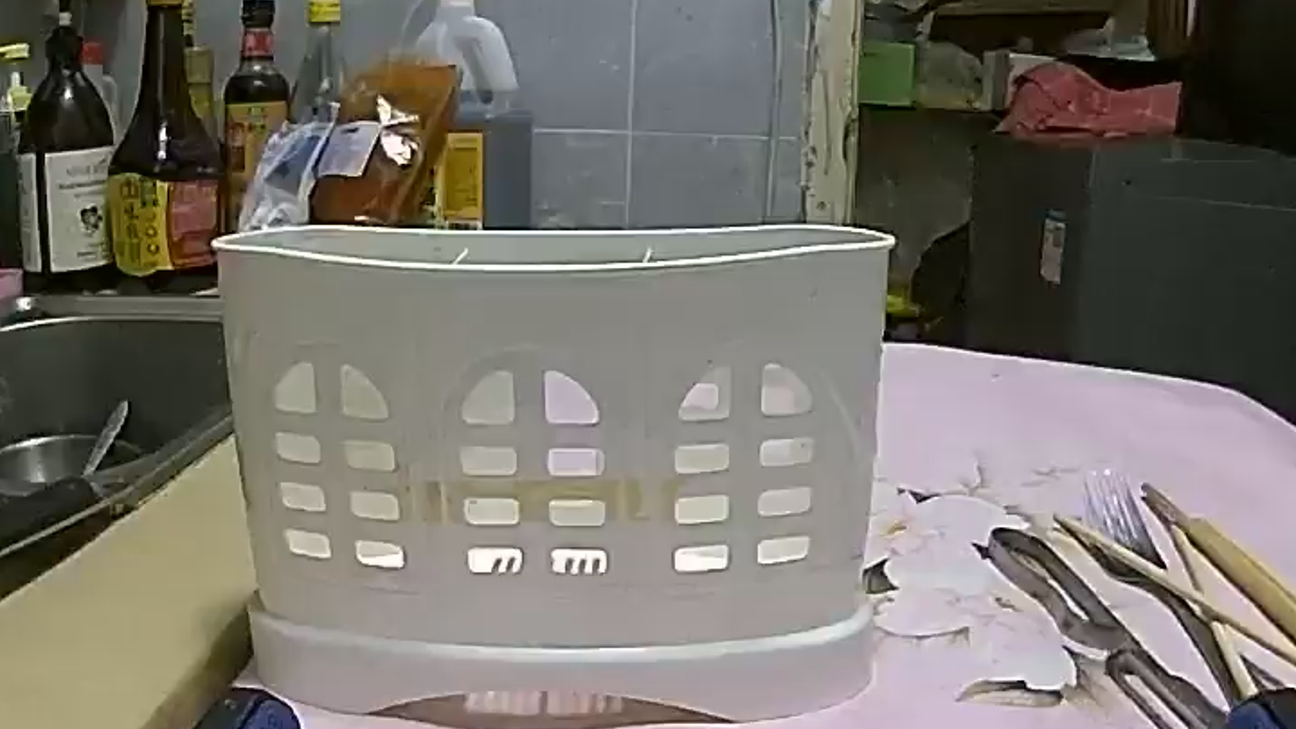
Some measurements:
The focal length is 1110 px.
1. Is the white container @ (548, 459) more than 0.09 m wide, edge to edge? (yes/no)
Yes.
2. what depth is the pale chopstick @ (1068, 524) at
~0.444 m.
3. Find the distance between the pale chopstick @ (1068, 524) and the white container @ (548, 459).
~0.251 m.
